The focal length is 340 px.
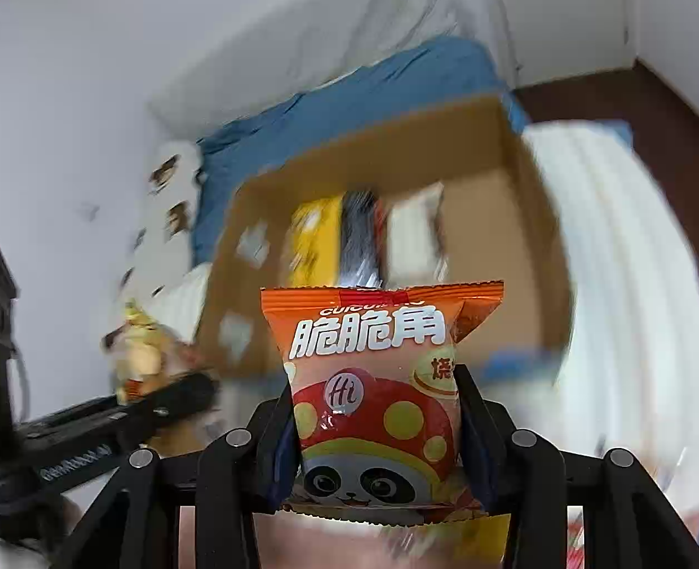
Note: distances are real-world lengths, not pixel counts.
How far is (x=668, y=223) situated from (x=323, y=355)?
341mm

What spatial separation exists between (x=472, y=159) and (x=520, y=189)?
0.203ft

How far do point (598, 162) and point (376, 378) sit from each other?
368mm

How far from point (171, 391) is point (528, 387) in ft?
0.85

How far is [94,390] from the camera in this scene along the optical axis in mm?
916

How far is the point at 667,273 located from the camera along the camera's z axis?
0.664ft

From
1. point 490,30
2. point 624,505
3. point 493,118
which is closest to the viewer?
point 624,505

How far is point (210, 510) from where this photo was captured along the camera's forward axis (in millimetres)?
52

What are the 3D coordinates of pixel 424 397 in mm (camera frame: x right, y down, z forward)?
(19, 29, 85)

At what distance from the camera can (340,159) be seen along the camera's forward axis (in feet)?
1.18

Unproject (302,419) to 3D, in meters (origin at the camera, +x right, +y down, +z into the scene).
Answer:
(-0.013, 0.036, 0.086)

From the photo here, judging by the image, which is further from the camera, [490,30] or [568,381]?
[490,30]

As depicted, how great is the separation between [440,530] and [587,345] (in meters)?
0.20

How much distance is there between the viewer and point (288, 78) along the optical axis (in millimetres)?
1365

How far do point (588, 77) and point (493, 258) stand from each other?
1.90m

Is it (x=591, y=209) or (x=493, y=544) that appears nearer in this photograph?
(x=493, y=544)

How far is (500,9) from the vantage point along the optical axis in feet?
3.55

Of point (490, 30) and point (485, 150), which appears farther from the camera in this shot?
point (490, 30)

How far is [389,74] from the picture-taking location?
1151 mm

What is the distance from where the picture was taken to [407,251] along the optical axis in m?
0.33

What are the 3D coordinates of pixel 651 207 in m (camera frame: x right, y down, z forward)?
(0.294, -0.076, 0.232)

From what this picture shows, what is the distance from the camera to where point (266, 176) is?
39.1cm

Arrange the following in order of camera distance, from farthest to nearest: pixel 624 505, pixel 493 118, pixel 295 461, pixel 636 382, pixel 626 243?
pixel 493 118, pixel 626 243, pixel 636 382, pixel 295 461, pixel 624 505
